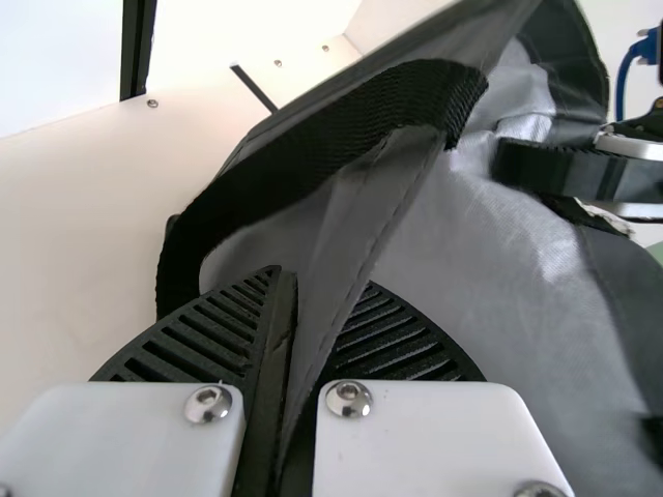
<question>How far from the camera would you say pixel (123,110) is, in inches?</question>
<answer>Somewhere near 20.5 in.</answer>
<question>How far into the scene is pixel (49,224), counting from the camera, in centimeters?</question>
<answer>Its depth is about 42.4 cm.</answer>
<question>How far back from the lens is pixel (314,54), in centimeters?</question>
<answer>I'd say 75.4 cm.</answer>
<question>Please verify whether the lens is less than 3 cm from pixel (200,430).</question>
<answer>No.</answer>
